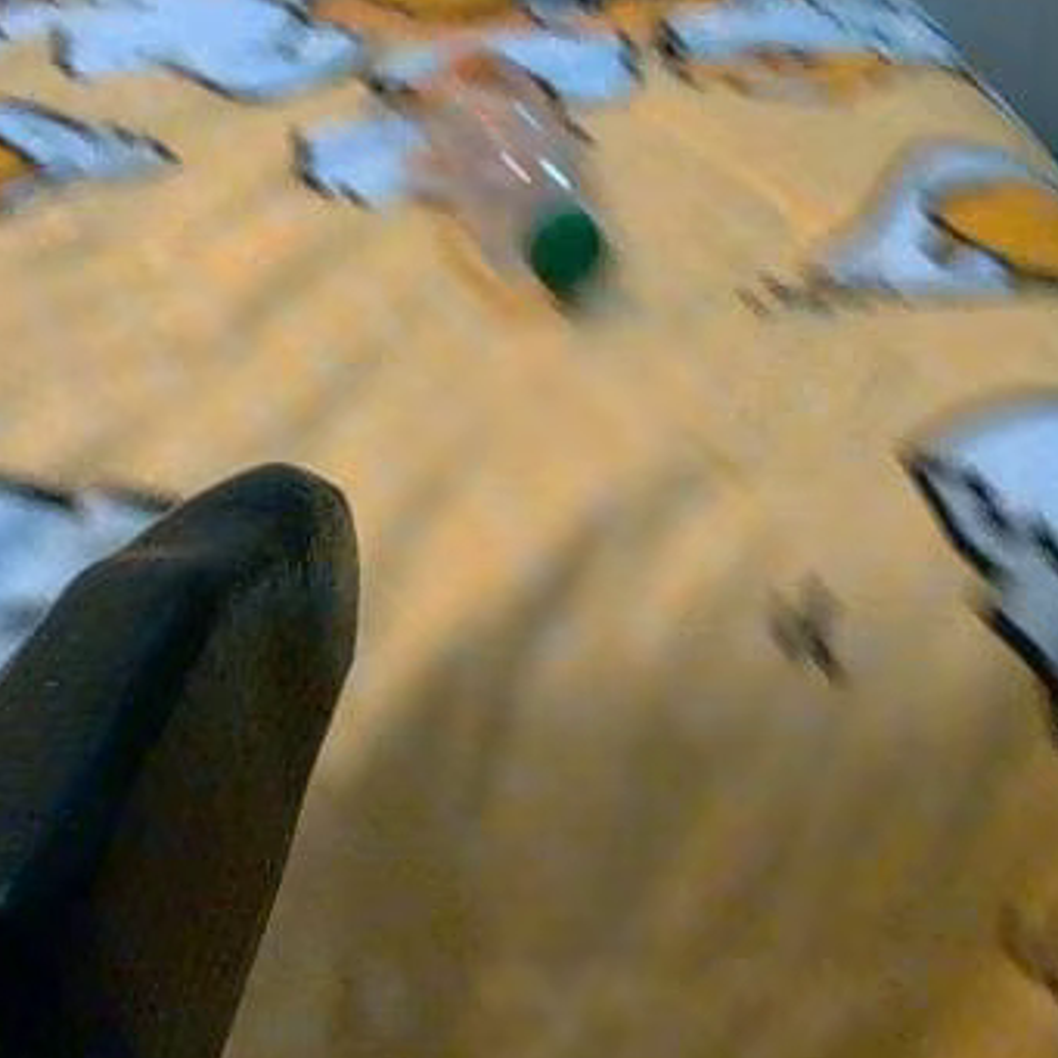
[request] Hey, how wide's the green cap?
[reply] About 28 millimetres, judging by the image.
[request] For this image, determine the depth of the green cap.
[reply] Depth: 430 millimetres.
